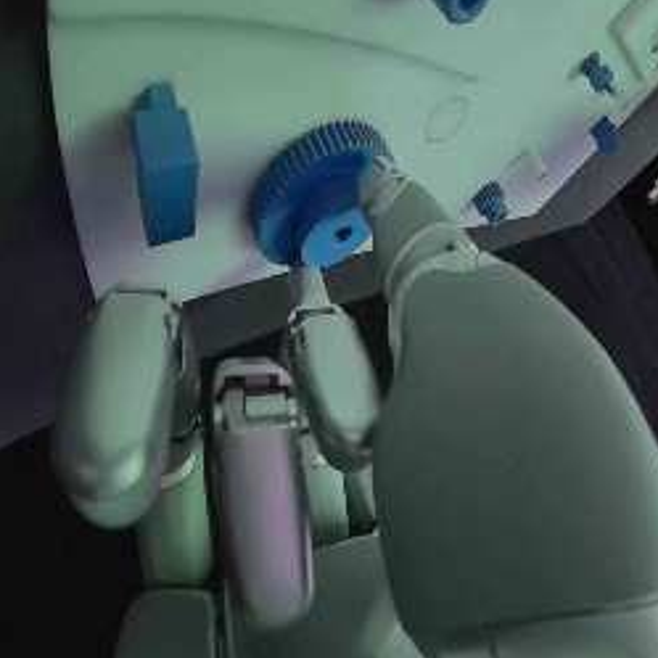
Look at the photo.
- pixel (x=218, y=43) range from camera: 7.6 cm.
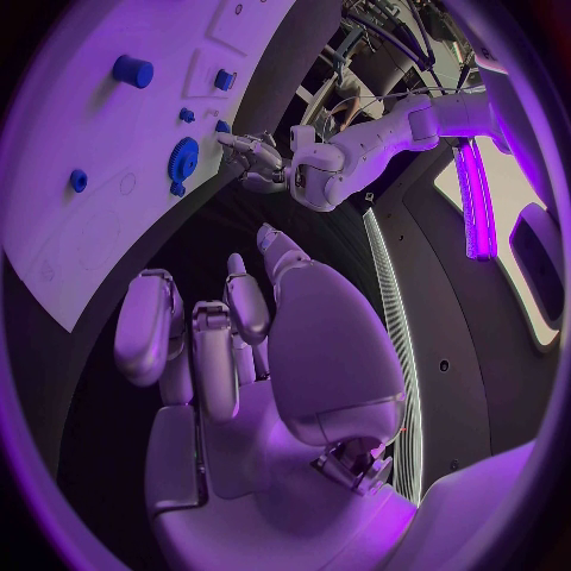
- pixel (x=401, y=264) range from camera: 161.9 cm.
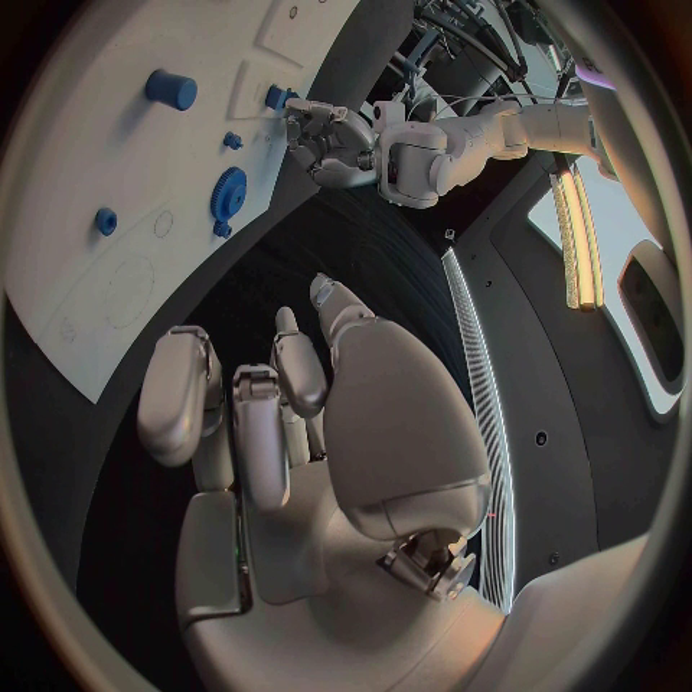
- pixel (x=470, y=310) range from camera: 186.4 cm.
